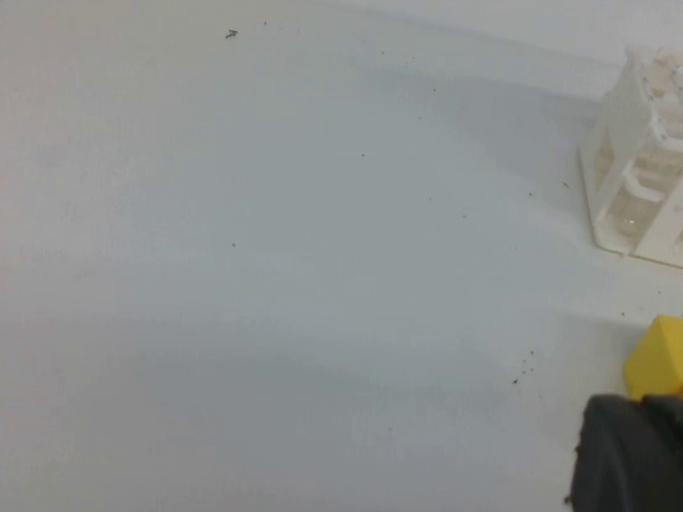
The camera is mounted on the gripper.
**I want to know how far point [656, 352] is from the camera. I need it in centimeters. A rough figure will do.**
28 centimeters

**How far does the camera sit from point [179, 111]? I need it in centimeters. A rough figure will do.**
40 centimeters

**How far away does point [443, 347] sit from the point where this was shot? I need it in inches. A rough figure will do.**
12 inches

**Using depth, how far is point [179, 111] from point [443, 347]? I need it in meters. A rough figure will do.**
0.20 meters

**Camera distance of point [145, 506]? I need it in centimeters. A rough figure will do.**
22 centimeters

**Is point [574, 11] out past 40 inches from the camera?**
No

